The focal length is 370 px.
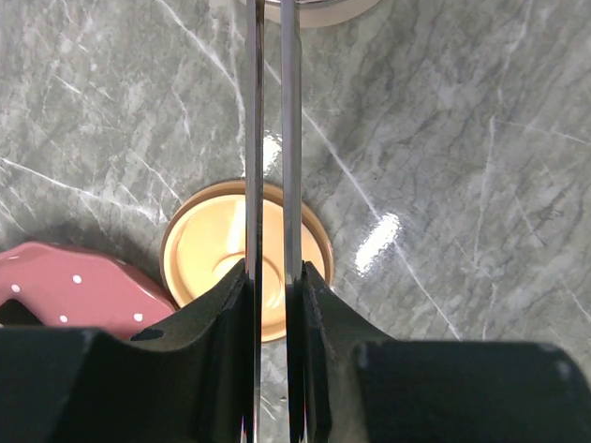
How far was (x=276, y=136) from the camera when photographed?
220 mm

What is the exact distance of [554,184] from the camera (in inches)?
8.46

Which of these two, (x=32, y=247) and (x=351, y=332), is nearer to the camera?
(x=351, y=332)

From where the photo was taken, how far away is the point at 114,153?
0.765 ft

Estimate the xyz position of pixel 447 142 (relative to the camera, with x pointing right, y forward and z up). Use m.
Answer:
(0.088, 0.213, 0.046)

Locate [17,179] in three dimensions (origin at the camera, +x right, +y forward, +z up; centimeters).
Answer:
(-19.0, 24.6, 2.9)

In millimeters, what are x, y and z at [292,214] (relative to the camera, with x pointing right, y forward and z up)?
(-1, 125, 2)

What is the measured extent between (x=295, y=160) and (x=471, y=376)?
99 mm

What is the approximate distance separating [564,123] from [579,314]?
127 mm

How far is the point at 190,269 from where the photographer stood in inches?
9.61

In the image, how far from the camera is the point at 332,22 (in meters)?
0.185

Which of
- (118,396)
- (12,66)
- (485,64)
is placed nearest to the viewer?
(118,396)

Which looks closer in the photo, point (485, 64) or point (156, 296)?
point (485, 64)

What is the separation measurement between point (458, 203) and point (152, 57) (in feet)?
0.663

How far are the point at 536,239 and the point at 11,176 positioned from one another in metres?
0.346

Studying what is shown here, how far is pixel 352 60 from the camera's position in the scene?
0.203m

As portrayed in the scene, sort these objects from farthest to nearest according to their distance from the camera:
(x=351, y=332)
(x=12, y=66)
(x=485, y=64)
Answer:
(x=12, y=66) → (x=485, y=64) → (x=351, y=332)

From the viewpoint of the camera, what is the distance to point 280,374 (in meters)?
0.279

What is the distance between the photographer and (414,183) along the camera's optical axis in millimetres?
222

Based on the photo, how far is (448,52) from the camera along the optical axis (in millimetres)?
198

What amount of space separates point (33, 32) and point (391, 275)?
0.265 meters

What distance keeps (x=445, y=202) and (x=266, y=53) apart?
0.451 ft

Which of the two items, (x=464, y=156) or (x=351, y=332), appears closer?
(x=351, y=332)
